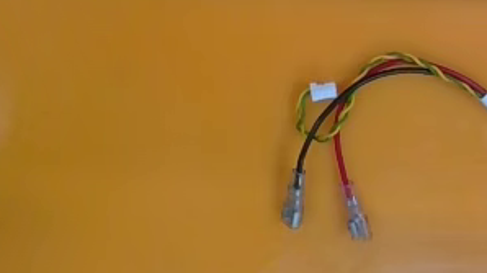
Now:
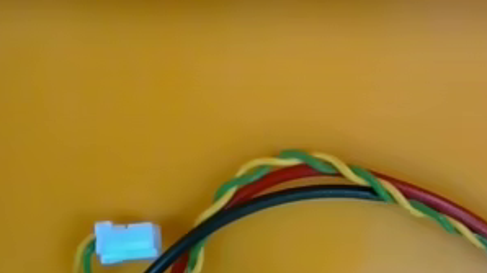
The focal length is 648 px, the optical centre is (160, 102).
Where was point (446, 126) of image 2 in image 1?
[461, 41]
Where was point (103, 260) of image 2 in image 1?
[313, 99]
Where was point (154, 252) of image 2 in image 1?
[334, 95]
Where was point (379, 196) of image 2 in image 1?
[431, 73]
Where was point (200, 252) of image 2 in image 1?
[352, 97]
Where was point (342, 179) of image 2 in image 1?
[415, 64]
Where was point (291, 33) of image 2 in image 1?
[396, 1]
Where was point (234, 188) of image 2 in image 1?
[368, 68]
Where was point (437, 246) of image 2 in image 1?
[456, 96]
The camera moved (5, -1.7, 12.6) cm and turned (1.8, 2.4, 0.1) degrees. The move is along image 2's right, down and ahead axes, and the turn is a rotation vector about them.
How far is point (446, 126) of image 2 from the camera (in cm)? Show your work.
In image 1: (461, 41)
Lens distortion: small
With the camera's turn undone = (461, 41) rotated by (-1.8, -2.4, -0.1) degrees = (428, 62)
Disparity in y = 62 - 126 = -64 px
Pixels from centre = 62 - 102 = -40 px
Depth = (focal length * move down - pixels from centre * move ahead) / disparity = (648 * (-1.7) - (-40) * 12.6) / (-64) = (-1101.6 - (-504)) / (-64) = -597.6 / (-64) = 9.3 cm
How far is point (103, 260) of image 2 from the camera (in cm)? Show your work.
In image 1: (313, 99)
Lens distortion: small
With the camera's turn undone = (313, 99) rotated by (-1.8, -2.4, -0.1) degrees = (285, 119)
Disparity in x = 285 - 103 = 182 px
Pixels from centre = 285 - 160 = 125 px
Depth = (focal length * move right - pixels from centre * move ahead) / disparity = (648 * 5 - 125 * 12.6) / 182 = (3240 - 1575) / 182 = 1665 / 182 = 9.1 cm
